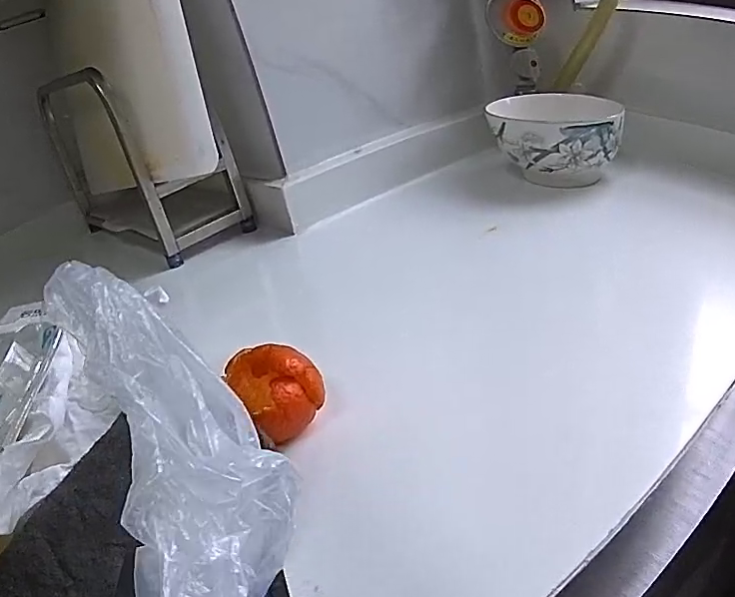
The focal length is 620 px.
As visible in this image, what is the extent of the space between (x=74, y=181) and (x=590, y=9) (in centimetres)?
54.8

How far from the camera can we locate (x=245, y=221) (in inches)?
19.44

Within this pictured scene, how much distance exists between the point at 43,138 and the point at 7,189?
0.07 metres

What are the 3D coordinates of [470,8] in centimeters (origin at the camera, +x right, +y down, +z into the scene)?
(11.7, -28.8, 55.9)

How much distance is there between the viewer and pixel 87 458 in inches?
7.65

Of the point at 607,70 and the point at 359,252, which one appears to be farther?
the point at 607,70

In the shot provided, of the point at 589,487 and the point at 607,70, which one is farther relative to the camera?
the point at 607,70

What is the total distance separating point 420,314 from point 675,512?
176mm

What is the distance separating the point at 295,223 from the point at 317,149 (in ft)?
0.21

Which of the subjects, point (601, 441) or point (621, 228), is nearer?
point (601, 441)

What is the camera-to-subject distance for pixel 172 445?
104 millimetres

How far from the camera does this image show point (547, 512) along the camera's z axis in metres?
0.20

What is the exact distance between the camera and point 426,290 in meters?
0.36

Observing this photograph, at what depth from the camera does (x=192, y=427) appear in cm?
10.7

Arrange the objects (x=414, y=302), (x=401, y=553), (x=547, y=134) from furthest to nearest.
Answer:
1. (x=547, y=134)
2. (x=414, y=302)
3. (x=401, y=553)

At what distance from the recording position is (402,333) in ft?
1.05

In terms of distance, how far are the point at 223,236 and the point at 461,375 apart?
0.29 m

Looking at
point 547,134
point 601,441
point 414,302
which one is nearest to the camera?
point 601,441

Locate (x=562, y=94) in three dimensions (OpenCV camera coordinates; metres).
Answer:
(0.187, -0.191, 0.528)

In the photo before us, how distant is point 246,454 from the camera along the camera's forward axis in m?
0.11

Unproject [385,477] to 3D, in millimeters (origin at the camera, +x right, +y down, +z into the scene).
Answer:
(8, 68, 229)

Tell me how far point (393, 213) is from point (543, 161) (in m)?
0.13

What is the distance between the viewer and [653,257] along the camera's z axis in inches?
14.24
